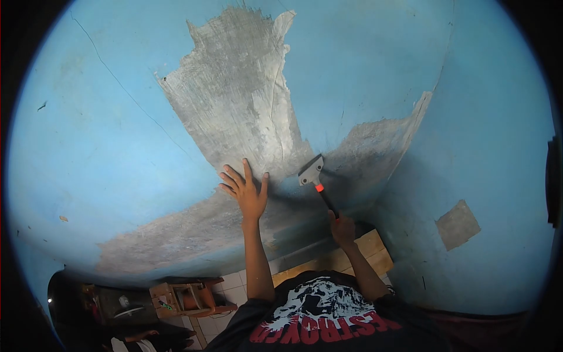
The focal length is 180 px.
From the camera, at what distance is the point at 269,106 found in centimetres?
34.0

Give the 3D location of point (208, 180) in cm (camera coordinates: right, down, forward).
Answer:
(-20.6, -0.3, 45.6)

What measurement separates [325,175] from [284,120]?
356 mm

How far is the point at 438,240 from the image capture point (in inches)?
28.69

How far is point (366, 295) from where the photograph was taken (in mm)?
396

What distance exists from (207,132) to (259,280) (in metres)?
0.377

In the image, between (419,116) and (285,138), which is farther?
(419,116)

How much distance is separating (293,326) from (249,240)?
26.6 centimetres

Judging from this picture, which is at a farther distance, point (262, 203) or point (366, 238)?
point (366, 238)

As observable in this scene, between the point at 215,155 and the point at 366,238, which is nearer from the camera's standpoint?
the point at 215,155

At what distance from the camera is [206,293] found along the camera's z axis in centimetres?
148.5

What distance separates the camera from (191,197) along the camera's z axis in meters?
0.488

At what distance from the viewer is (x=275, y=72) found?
0.279 m

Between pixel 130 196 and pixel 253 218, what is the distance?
0.359 metres

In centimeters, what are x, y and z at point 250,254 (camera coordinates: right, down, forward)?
(-9.2, 19.4, 44.9)

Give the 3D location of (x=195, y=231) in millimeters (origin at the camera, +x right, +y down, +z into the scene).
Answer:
(-381, 213, 681)

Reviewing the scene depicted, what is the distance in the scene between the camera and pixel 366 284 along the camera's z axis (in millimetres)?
426

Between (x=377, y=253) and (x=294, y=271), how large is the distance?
76.0 centimetres

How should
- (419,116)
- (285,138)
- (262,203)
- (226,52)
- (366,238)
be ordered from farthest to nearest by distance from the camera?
(366,238), (419,116), (262,203), (285,138), (226,52)

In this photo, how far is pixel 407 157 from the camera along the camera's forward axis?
81.5cm

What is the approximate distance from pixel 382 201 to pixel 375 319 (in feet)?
3.912

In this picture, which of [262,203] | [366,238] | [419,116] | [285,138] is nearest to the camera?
[285,138]

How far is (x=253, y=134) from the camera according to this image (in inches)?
15.29
